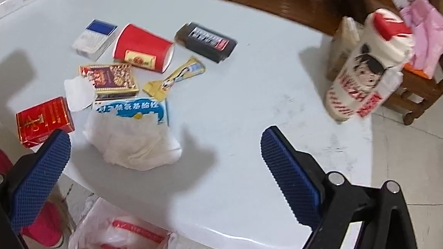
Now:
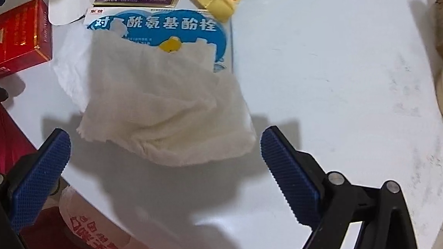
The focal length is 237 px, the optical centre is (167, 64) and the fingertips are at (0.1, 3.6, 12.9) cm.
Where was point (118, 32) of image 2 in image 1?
[114, 112]
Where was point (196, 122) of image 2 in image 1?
[154, 147]
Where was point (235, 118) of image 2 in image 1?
[170, 143]
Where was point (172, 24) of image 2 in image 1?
[137, 106]
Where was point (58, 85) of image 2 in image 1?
[87, 141]
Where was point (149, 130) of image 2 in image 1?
[135, 151]
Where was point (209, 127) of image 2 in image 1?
[159, 148]
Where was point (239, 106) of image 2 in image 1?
[171, 138]
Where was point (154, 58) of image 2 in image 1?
[132, 122]
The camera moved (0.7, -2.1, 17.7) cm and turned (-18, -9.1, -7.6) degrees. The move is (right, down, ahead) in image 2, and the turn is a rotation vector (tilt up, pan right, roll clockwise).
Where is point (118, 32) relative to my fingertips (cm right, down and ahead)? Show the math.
Match in image 1: (114, 112)
Lens distortion: too large to triangulate
Depth by eye ≈ 16.1 cm
Right of the camera = (x − centre x) × depth / focal length = (118 − 167) × 16.1 / 237 = -3.3 cm
Down from the camera = (y − centre y) × depth / focal length = (32 − 64) × 16.1 / 237 = -2.2 cm
From the fingertips = (right, down, depth) − fingertips = (-3.3, -2.2, 16.1) − (0.1, 3.6, 12.9) = (-3.4, -5.8, 3.2) cm
Is that point where the fingertips would close? no
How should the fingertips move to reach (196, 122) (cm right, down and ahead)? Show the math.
Match in image 1: (154, 147)
Lens distortion: too large to triangulate
Depth by eye ≈ 12.1 cm
Right of the camera = (x − centre x) × depth / focal length = (196 − 167) × 12.1 / 237 = 1.5 cm
Down from the camera = (y − centre y) × depth / focal length = (122 − 64) × 12.1 / 237 = 3.0 cm
From the fingertips = (right, down, depth) − fingertips = (1.5, 3.0, 12.1) − (0.1, 3.6, 12.9) = (1.4, -0.6, -0.8) cm
Is that point where the fingertips would close? yes
